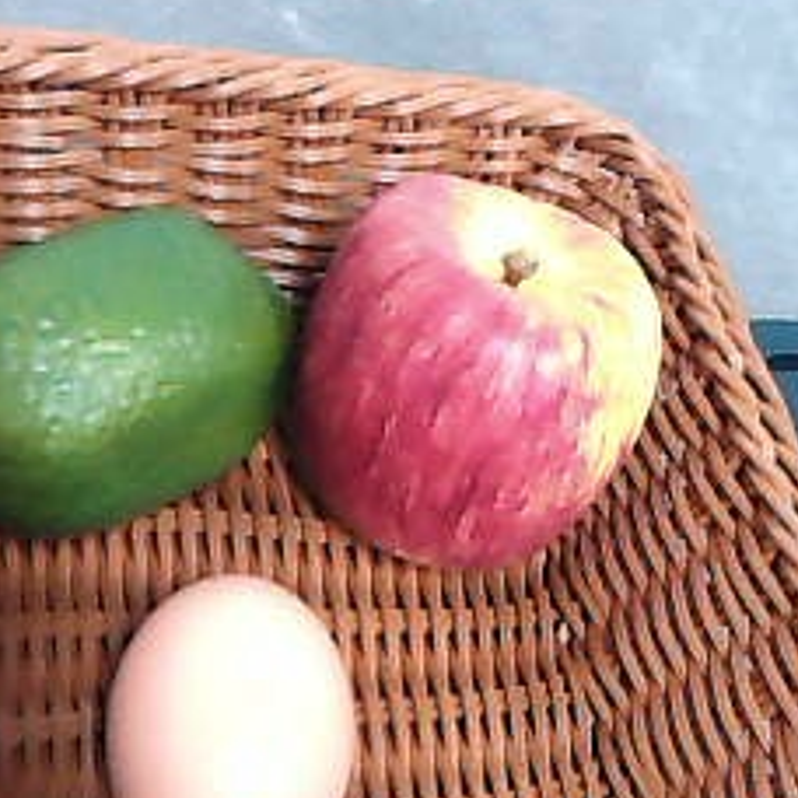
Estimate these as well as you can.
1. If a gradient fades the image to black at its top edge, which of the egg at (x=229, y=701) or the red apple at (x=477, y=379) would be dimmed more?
The red apple
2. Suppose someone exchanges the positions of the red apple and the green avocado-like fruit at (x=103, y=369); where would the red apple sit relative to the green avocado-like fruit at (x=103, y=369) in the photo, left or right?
Left
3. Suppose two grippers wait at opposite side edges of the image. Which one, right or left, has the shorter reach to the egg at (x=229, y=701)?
Left
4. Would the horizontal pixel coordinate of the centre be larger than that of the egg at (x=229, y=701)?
Yes
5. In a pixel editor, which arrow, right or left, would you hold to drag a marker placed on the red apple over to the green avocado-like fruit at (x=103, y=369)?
Left
